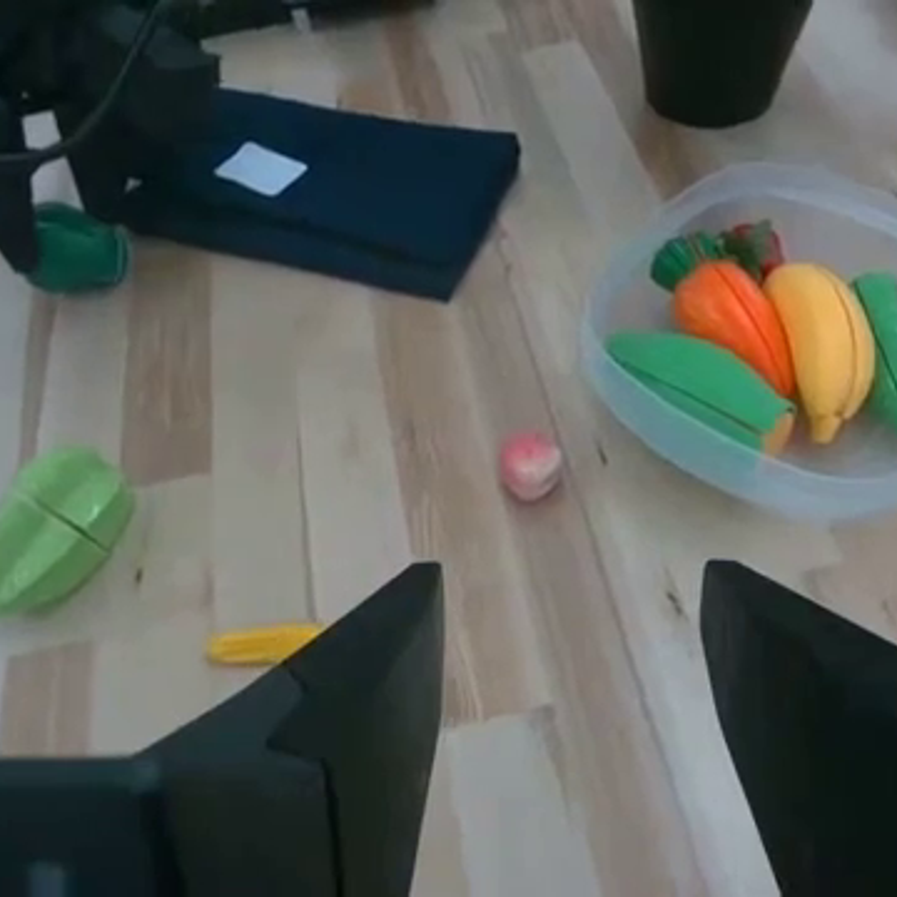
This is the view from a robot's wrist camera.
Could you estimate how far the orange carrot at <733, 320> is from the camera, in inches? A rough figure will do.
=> 14in.
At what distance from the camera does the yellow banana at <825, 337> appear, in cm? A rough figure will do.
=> Depth: 35cm.
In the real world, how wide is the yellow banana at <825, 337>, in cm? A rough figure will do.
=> Roughly 4cm.
